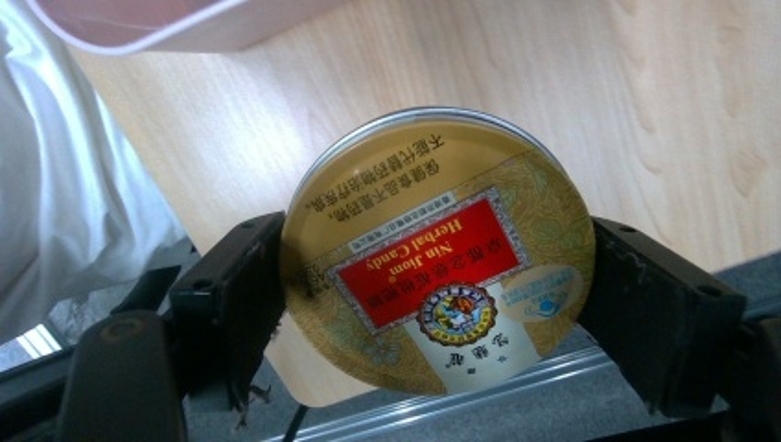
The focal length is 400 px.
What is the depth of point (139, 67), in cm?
26.1
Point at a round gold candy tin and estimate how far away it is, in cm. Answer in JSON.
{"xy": [437, 234], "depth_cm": 8.2}
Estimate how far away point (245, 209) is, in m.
0.300
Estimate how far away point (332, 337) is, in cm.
9.2
